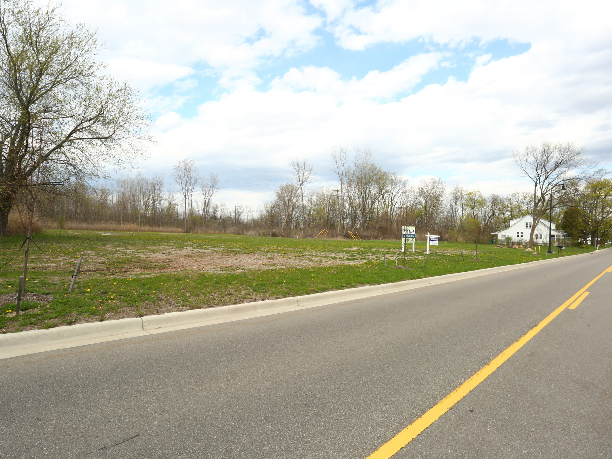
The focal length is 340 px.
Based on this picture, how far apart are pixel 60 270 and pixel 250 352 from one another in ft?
29.4

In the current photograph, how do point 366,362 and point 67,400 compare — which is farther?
point 366,362

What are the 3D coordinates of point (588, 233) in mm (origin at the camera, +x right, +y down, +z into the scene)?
(54239, 800, 64036)

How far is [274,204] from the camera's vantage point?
64.5 m

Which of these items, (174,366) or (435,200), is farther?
(435,200)

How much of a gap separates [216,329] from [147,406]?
8.47 feet

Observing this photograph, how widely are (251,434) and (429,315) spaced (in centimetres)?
516

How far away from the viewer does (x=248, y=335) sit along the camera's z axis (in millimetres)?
5443

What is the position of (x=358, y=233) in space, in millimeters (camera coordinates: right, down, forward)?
(8794, 635, 55508)

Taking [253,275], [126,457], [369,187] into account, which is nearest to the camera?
[126,457]

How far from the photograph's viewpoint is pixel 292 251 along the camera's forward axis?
21615 millimetres

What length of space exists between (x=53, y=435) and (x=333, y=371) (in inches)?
107

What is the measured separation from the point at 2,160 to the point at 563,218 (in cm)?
7663

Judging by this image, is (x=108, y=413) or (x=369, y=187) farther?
(x=369, y=187)

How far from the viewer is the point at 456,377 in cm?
396

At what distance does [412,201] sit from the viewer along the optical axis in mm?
67431

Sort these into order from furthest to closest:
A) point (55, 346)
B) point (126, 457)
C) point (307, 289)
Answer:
point (307, 289)
point (55, 346)
point (126, 457)

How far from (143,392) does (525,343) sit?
5429 mm

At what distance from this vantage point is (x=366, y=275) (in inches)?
463

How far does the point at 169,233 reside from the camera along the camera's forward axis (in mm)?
49000

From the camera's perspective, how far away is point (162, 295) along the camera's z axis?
24.3 feet

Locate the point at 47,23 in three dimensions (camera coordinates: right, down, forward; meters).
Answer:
(-15.51, -12.33, 20.20)

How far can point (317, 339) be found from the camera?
5283 mm
